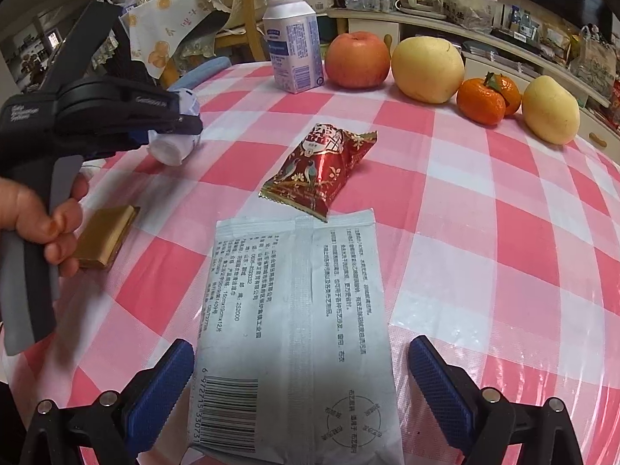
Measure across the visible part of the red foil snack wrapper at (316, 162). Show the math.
Actual size ≈ 3.9 cm
Endpoints: (294, 148), (345, 182)
Size in the image = √((345 − 294)² + (182 − 148)²) = 61 px
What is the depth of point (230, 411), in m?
0.091
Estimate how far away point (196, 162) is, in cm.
21.4
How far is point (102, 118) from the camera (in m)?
0.098
